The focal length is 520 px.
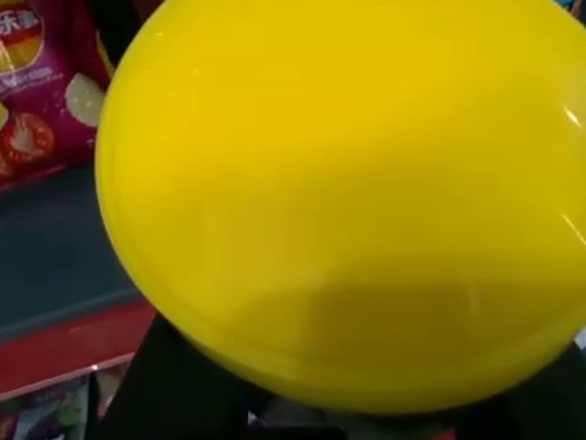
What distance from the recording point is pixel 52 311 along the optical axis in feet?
1.149

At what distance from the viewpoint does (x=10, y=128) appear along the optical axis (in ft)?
1.441

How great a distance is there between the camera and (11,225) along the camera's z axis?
1.417 feet

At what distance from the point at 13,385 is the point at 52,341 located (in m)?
0.044

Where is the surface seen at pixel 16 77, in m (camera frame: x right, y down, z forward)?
(-0.231, -0.119, 0.422)

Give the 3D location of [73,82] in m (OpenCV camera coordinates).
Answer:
(-0.189, -0.118, 0.436)

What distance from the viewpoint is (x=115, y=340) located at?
345mm

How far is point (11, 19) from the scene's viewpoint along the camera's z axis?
416 millimetres

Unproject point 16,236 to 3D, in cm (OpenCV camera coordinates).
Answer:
(-22.8, 1.4, 42.0)

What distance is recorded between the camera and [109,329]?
342mm

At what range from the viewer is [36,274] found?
383 mm

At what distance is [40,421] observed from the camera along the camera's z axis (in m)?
0.734

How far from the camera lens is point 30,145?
44.2cm

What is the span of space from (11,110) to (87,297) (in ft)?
0.647
